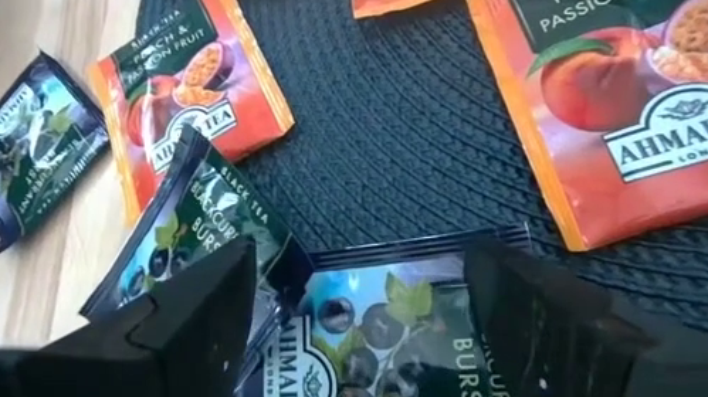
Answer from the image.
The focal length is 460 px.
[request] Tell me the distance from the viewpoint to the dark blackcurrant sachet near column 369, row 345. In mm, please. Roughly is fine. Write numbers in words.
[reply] one hundred eight millimetres
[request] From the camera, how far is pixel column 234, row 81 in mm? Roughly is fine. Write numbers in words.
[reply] one hundred fifty millimetres
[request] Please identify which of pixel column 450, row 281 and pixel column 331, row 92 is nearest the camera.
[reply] pixel column 450, row 281
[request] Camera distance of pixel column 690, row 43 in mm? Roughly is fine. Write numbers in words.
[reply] one hundred five millimetres
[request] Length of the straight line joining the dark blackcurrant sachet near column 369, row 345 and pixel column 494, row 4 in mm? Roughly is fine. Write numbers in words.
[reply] ninety-four millimetres
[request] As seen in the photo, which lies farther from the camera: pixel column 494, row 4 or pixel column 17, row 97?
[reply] pixel column 17, row 97
